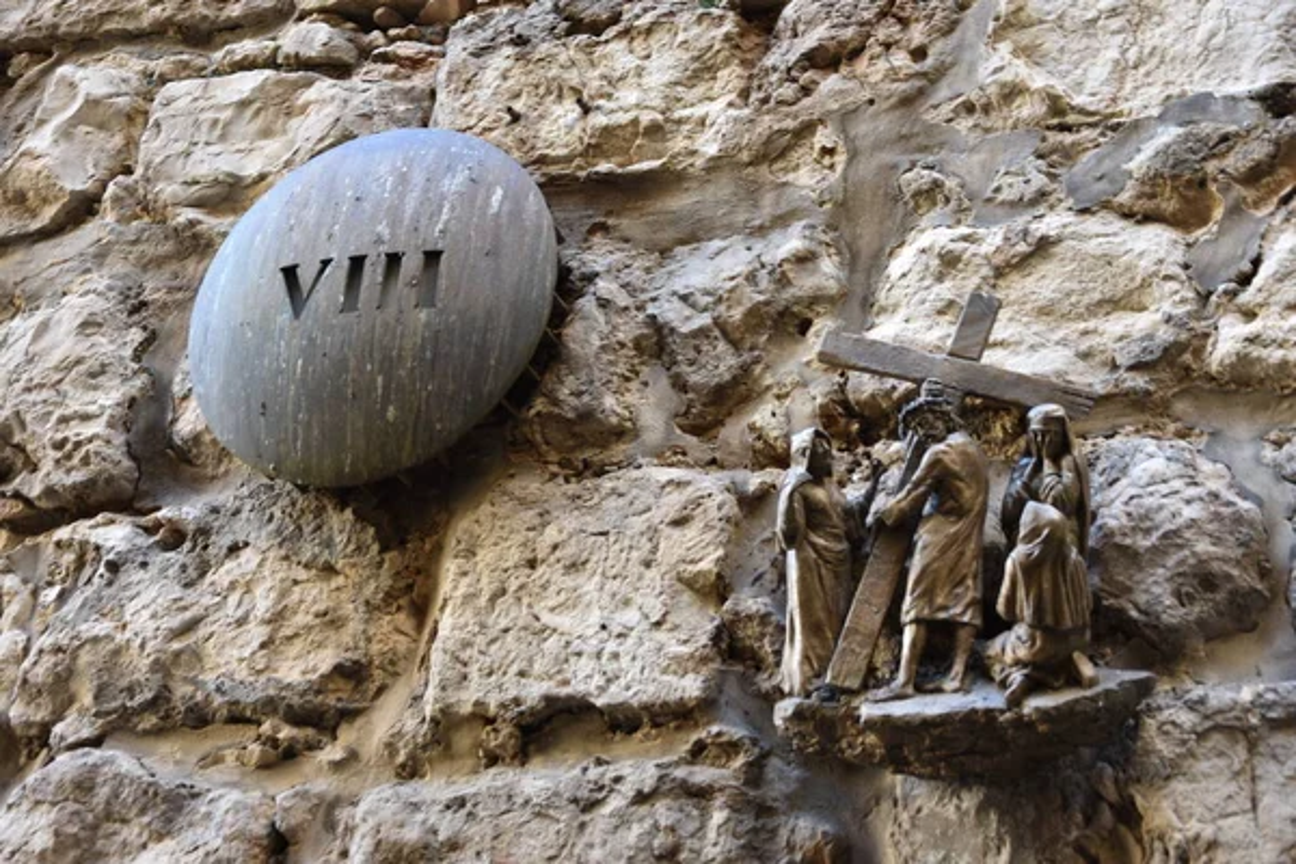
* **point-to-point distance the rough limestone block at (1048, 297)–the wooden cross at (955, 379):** 1 foot
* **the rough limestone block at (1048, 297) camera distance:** 10 feet
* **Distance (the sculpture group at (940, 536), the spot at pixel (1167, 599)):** 1 foot
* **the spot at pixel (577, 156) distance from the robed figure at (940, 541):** 4 feet
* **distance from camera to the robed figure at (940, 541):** 8 feet
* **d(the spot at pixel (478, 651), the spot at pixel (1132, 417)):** 3 feet
